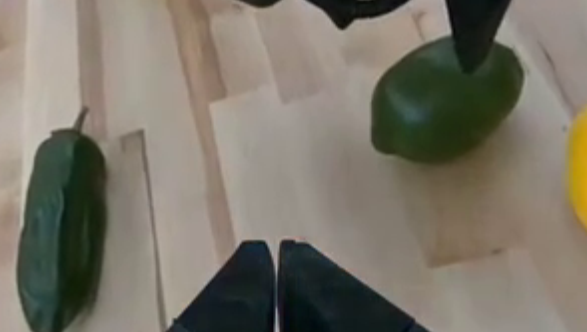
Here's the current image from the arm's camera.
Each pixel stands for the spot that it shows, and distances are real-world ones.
I'd like to know the distance between the spot at pixel (234, 165) and the spot at pixel (510, 15). Answer in a sentence. Answer: The distance from the spot at pixel (234, 165) to the spot at pixel (510, 15) is 0.176 m.
If I'm looking through this camera, how far away is the spot at pixel (234, 165)? Answer in a sentence. Answer: The camera sees the spot at pixel (234, 165) at a depth of 0.368 m.
What distance separates the spot at pixel (498, 215) from the camera? Answer in a sentence. Answer: The z-distance from the camera to the spot at pixel (498, 215) is 0.316 m.
Estimate how far from the lens the spot at pixel (128, 173) is. Answer in a sentence. Answer: From the viewpoint of this photo, the spot at pixel (128, 173) is 0.383 m away.
what's the real distance the spot at pixel (498, 215) to the spot at pixel (272, 243)
Answer in a sentence. Answer: The direct distance between the spot at pixel (498, 215) and the spot at pixel (272, 243) works out to 0.109 m.
Estimate the camera's range to the spot at pixel (272, 243). Answer in a sentence. Answer: The distance from the camera to the spot at pixel (272, 243) comes out to 0.336 m.
What's the depth to the spot at pixel (564, 297)? Answer in a sentence. Answer: The depth of the spot at pixel (564, 297) is 0.291 m.
Which is closest to the camera between the spot at pixel (60, 281) and the spot at pixel (510, 15)? Answer in a sentence. Answer: For the spot at pixel (60, 281) versus the spot at pixel (510, 15), closer to the camera is the spot at pixel (60, 281).
